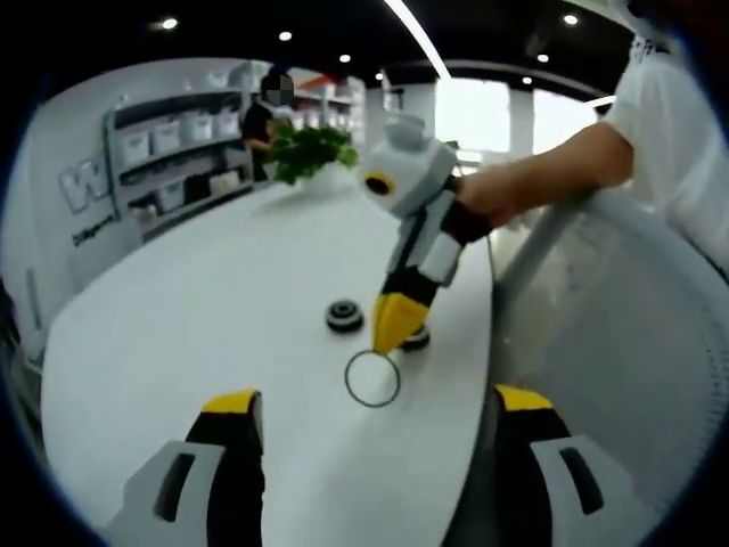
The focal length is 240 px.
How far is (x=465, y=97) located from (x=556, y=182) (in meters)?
5.270

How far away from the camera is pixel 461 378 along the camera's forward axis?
20.4 cm

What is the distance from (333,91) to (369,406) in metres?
4.071

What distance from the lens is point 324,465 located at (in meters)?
0.142

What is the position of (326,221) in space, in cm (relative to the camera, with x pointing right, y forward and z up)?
(-11.4, 60.1, 15.3)

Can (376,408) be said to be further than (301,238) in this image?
No

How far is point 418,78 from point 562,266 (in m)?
5.638

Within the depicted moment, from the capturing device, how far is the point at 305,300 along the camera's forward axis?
322mm

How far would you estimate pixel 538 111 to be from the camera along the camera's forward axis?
3.025 meters

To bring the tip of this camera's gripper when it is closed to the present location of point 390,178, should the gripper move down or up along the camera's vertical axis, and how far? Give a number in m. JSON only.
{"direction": "up", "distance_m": 0.141}

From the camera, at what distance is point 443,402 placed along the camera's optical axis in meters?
0.185

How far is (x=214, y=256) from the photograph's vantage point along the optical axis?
47.4 centimetres

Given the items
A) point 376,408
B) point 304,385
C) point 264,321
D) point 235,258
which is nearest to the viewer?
point 376,408

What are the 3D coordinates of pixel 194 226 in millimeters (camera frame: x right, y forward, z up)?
(-703, 761, 220)

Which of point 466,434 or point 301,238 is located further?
point 301,238

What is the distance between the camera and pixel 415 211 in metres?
0.213

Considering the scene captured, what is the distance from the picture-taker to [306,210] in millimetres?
717

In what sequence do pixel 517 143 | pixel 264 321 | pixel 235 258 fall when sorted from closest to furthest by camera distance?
1. pixel 264 321
2. pixel 235 258
3. pixel 517 143

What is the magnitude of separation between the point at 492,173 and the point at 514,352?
7.36 inches

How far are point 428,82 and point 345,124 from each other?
2.192m

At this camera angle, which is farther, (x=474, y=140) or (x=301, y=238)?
(x=474, y=140)

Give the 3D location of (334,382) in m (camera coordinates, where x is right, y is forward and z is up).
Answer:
(-0.034, 0.211, -0.094)

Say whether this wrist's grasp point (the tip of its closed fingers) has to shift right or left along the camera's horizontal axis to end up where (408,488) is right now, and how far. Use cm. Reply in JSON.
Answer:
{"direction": "right", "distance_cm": 2.3}

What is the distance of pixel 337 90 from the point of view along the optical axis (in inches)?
124.33

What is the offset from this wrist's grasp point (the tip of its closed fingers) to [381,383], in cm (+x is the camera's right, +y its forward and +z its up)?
(0.6, 9.2, -3.4)

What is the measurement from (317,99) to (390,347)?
3702 millimetres

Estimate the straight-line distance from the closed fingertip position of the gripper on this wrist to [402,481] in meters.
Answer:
0.088
